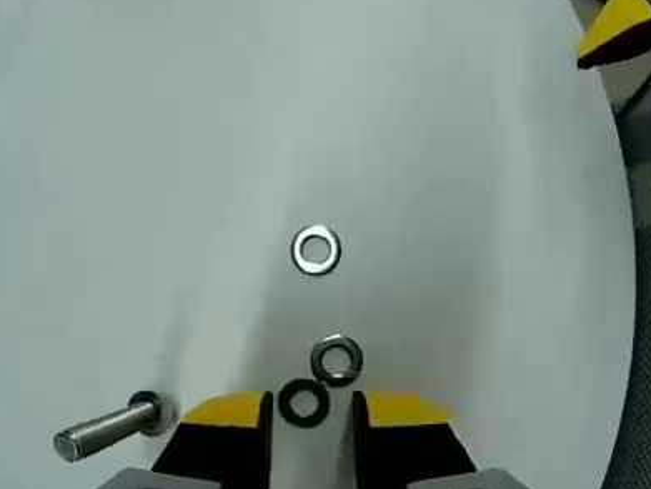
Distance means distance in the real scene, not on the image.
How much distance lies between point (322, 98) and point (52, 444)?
21.4 centimetres

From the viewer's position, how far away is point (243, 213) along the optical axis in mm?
139

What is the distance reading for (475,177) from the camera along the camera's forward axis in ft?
0.481

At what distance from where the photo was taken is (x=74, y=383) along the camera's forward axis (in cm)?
11.9

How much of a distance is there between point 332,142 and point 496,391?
12.8 cm

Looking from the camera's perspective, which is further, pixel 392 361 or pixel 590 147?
pixel 590 147

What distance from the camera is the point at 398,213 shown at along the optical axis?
0.141m

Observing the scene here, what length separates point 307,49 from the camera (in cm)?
16.1

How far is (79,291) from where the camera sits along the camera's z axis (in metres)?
0.129

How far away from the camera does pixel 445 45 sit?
0.543 ft

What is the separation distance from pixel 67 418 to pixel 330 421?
0.395ft

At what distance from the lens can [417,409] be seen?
0.093 meters

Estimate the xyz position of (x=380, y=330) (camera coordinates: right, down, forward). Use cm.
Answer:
(2.1, 3.3, 13.1)

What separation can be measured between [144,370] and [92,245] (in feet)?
0.201

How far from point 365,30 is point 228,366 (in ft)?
0.585

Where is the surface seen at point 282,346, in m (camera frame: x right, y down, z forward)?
(-0.016, 0.039, 0.128)

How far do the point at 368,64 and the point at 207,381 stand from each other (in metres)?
0.163

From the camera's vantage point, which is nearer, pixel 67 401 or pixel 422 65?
pixel 67 401

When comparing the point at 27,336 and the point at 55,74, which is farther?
the point at 55,74

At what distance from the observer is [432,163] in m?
0.147

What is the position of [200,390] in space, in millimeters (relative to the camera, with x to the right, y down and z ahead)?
(-48, 57, 123)
